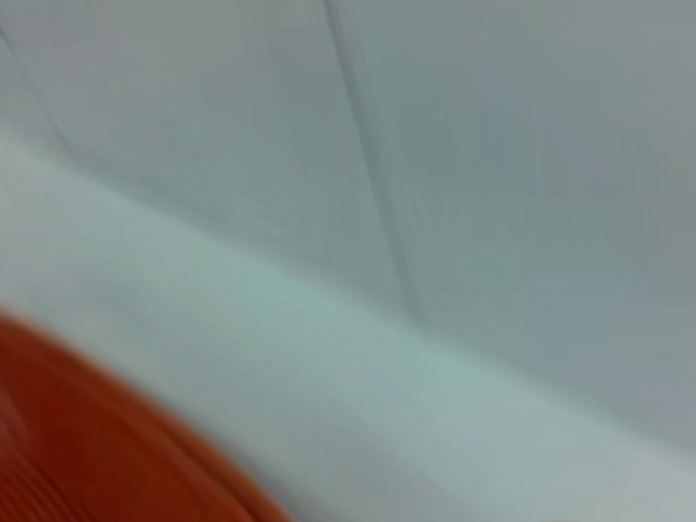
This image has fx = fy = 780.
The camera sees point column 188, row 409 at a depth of 56.7 cm.
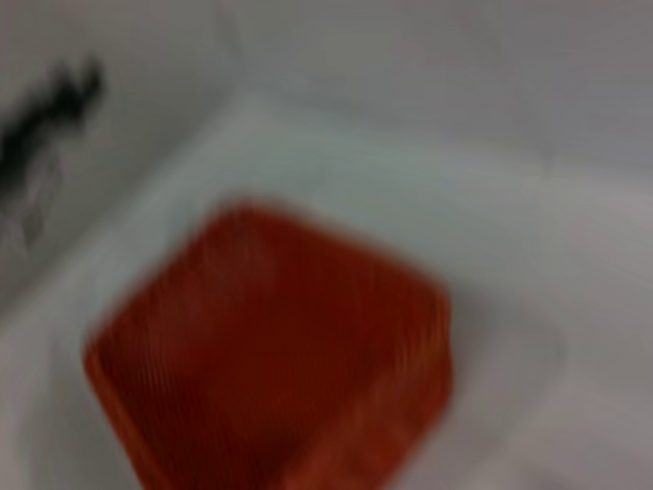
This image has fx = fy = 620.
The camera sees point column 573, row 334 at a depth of 42.5 cm.
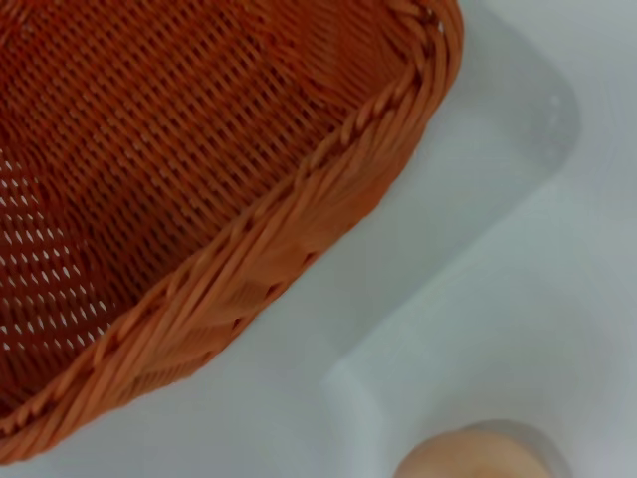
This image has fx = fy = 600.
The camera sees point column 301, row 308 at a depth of 32.9 cm.
